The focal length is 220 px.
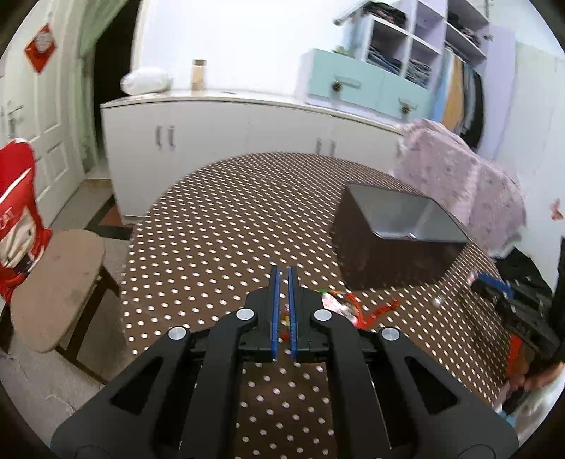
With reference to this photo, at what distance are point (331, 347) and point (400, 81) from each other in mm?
1264

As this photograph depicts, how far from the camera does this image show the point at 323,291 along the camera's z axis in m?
0.188

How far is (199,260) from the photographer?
192 millimetres

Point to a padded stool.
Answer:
[53, 290]

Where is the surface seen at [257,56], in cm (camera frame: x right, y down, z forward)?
(-15.8, -98.7, 105.7)

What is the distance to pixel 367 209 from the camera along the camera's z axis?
9.86 inches

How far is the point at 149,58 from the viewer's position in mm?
942

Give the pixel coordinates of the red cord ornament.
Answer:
[362, 323]

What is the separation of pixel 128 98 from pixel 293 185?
113.5cm

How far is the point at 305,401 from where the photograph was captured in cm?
10.6

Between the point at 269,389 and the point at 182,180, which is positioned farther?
the point at 182,180

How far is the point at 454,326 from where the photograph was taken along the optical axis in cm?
16.0

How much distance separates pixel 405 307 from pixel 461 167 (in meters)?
0.826

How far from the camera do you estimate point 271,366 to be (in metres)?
0.126

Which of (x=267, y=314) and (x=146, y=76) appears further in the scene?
(x=146, y=76)

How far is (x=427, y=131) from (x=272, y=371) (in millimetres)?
1166

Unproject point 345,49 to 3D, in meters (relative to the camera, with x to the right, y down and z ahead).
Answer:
(0.330, -0.903, 0.876)

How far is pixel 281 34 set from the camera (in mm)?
974

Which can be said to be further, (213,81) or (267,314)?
(213,81)

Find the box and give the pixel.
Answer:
(396, 237)
